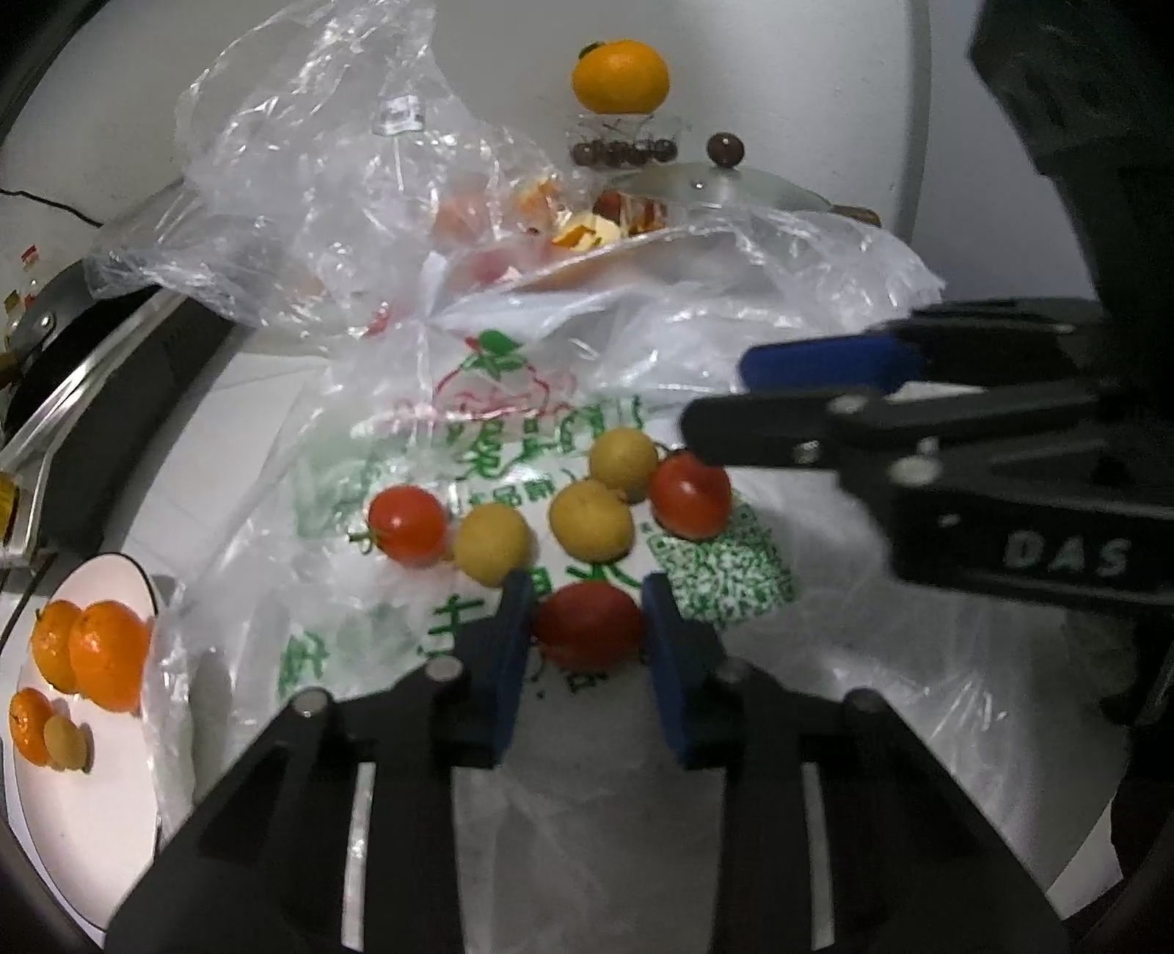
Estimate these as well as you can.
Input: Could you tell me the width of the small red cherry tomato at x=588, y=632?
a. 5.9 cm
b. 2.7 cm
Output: b
